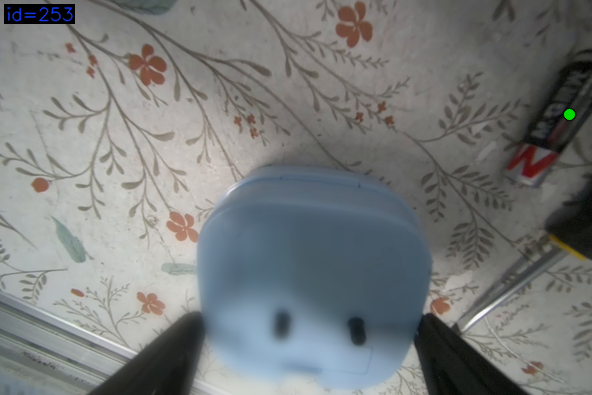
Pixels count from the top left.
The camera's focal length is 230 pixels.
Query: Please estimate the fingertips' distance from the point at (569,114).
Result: 0.124 m
